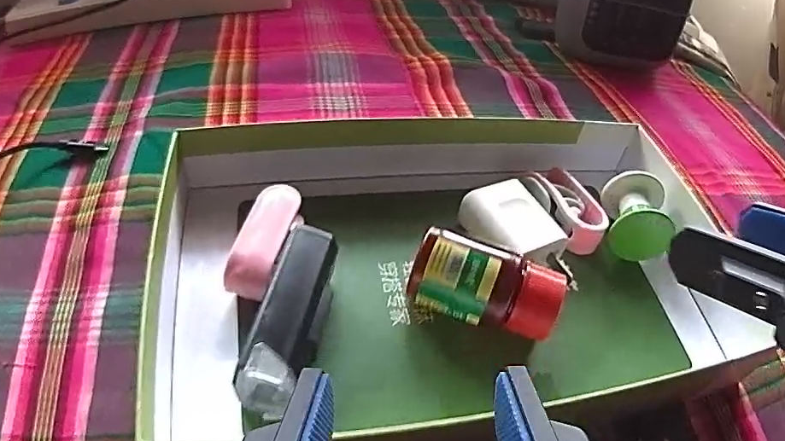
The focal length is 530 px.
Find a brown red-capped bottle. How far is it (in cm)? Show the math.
Pixel: (483, 282)
Edges: (413, 263), (559, 312)
Size in pixels = sqrt((559 - 413)^2 + (312 - 263)^2) = 154 px
Actual size: about 5.7 cm
Depth = focal length * actual size / size in pixels = 530 * 5.7 / 154 = 19.6 cm
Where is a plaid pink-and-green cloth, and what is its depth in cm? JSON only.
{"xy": [9, 265], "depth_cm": 19.2}
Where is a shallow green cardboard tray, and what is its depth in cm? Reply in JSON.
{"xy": [155, 299], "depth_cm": 16.2}
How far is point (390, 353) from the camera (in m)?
0.19
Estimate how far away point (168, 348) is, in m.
0.17
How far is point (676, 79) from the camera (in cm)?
42.8
